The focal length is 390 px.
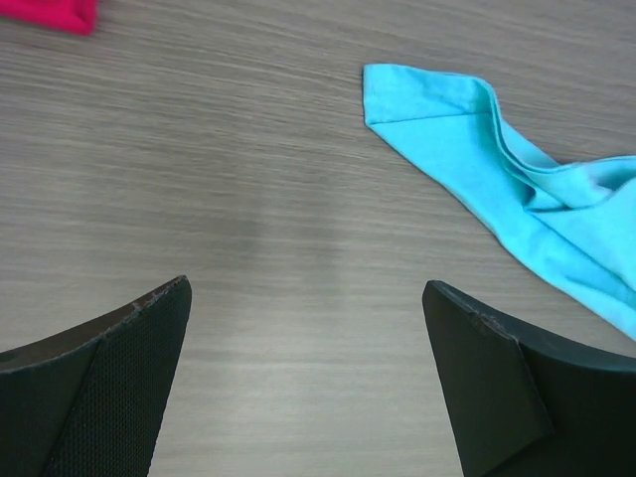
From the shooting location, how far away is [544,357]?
0.250 feet

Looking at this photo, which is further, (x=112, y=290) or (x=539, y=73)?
(x=539, y=73)

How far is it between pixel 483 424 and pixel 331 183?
188 millimetres

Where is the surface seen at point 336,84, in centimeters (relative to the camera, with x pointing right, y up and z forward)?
(1.2, 10.5, 26.1)

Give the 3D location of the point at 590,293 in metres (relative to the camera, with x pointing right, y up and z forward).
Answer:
(0.216, -0.042, 0.306)

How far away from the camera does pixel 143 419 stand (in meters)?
0.11

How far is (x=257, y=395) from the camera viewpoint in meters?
0.26

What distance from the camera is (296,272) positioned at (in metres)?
0.26

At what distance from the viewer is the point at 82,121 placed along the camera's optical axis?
0.23m

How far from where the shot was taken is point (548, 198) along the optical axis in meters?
0.28

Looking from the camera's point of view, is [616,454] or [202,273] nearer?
[616,454]

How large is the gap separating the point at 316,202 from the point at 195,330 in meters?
0.12

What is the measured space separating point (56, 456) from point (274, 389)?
202 millimetres

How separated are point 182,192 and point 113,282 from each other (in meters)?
0.07

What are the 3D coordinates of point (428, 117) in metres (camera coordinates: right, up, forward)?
(0.077, 0.086, 0.273)

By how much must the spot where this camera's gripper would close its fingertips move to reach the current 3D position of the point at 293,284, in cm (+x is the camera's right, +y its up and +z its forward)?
(-1.4, -1.1, 11.4)

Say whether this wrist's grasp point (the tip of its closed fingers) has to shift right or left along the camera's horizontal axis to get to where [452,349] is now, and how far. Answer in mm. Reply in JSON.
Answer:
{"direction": "right", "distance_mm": 45}

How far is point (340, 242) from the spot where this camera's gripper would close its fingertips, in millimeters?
121

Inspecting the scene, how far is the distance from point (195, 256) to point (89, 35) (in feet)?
0.48

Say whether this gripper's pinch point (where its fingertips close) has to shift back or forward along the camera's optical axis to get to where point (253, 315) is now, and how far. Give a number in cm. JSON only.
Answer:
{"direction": "forward", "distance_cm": 10.9}

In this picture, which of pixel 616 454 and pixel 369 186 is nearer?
pixel 616 454

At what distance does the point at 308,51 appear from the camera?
256 millimetres

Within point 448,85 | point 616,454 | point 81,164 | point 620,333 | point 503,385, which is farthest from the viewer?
point 620,333

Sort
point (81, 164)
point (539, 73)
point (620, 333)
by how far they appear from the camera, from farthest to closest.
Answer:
point (620, 333)
point (539, 73)
point (81, 164)

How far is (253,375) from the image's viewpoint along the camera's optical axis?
0.855ft

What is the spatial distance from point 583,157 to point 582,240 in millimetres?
67

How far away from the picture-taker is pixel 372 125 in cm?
26.5
